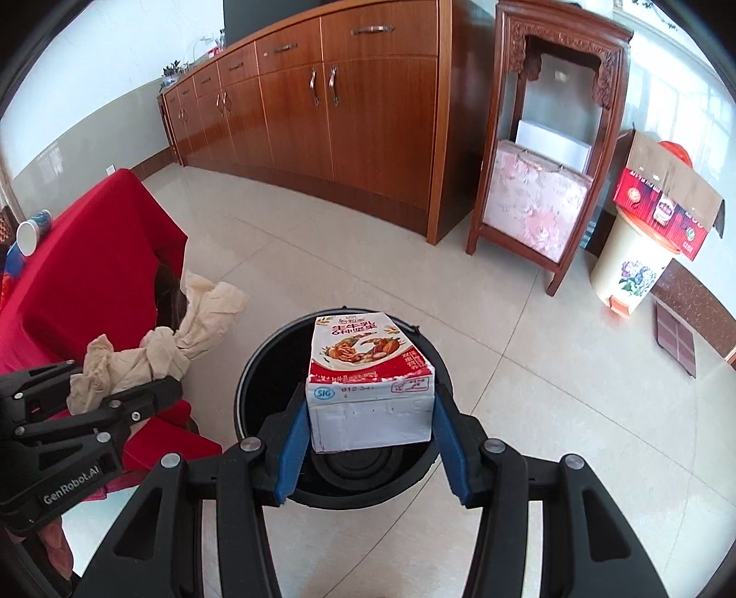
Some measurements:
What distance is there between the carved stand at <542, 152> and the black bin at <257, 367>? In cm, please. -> 87.1 cm
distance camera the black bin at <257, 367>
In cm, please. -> 32.0 cm
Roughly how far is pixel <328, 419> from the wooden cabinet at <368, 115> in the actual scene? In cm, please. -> 83.4 cm
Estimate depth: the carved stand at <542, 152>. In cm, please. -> 59.9 cm
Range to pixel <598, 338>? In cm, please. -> 60.1 cm
